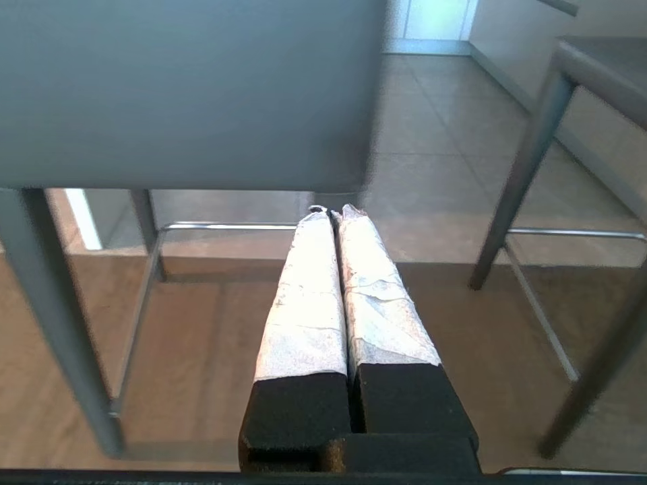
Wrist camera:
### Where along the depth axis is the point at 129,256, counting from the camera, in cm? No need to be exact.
About 110 cm.

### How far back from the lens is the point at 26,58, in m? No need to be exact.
0.31 m.

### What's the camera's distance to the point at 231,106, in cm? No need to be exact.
Roughly 35 cm.

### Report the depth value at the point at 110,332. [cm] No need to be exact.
91 cm from the camera.

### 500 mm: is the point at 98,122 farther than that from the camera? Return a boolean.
False

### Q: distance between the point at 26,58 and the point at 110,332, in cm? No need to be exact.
Just about 72 cm.

